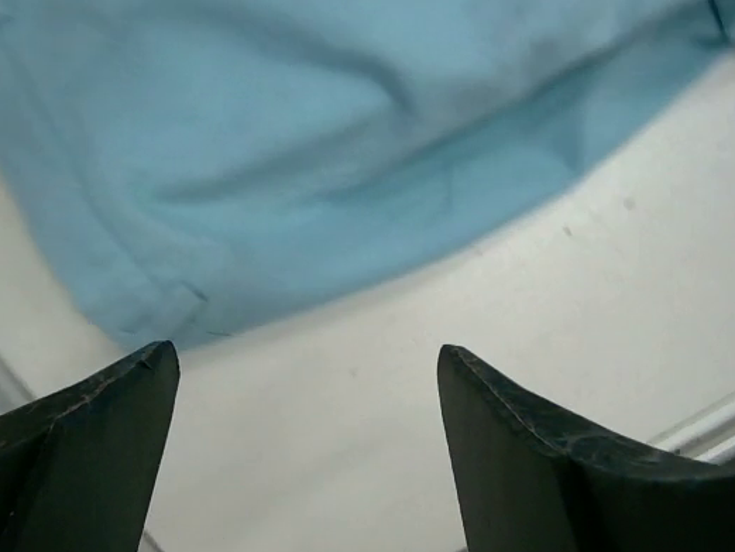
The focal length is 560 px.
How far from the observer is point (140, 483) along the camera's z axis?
0.118m

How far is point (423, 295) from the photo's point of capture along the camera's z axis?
29.4cm

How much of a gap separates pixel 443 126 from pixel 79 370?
222 millimetres

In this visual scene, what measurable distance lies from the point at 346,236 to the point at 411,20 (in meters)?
0.097

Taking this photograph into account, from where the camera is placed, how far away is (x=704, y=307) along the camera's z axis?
0.314 metres

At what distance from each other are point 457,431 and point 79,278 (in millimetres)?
184

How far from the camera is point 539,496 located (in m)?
0.079

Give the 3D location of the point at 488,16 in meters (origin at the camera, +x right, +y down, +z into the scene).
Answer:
(0.050, -0.108, 0.238)

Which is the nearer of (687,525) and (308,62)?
(687,525)

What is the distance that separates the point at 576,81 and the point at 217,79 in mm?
169

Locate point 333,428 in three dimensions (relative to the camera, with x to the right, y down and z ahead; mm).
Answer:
(-19, 85, 304)

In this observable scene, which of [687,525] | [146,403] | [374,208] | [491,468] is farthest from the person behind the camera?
[374,208]

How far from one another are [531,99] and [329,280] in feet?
0.427

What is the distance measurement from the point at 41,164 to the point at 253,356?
13.6 cm

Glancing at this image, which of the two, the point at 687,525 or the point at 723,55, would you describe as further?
the point at 723,55

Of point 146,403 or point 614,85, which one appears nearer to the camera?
point 146,403

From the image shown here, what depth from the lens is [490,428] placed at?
0.102 meters

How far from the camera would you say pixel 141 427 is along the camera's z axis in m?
0.118

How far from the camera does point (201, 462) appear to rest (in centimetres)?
30.0

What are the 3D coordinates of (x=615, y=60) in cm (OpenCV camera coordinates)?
(11.8, -10.2, 27.5)

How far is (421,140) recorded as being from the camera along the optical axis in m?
0.253

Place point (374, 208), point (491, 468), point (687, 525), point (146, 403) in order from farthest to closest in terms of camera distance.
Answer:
point (374, 208)
point (146, 403)
point (491, 468)
point (687, 525)

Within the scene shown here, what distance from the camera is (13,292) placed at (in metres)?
0.270
